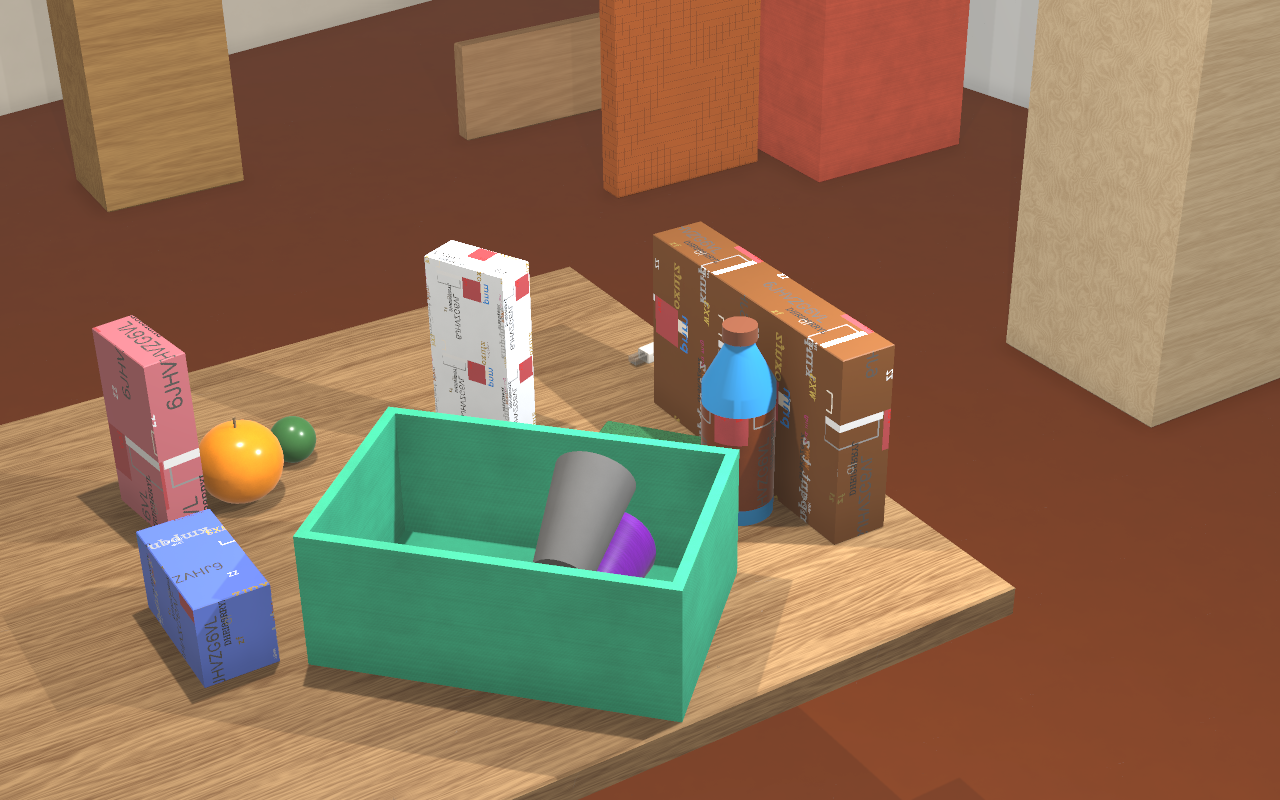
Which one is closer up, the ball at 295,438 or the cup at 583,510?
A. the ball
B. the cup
B
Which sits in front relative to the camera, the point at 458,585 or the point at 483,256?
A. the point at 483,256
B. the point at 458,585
B
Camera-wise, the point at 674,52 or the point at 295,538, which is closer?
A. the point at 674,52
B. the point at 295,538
B
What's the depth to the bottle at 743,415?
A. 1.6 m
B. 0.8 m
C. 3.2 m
A
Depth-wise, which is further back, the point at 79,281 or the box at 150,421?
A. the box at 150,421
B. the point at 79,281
B
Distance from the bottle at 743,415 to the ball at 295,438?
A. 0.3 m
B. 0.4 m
B
